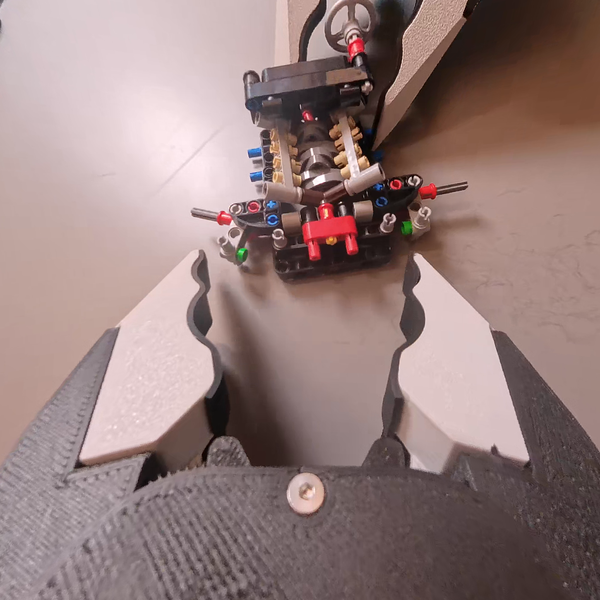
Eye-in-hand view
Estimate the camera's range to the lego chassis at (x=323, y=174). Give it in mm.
That's 136 mm.
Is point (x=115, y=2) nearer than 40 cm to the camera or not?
Yes.
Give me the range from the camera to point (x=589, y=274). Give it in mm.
I'd say 141 mm.
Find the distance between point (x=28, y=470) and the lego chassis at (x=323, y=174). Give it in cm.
Approximately 13.0 cm.
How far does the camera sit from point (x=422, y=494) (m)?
It's roughly 0.052 m from the lens.
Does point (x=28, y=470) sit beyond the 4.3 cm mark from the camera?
Yes.
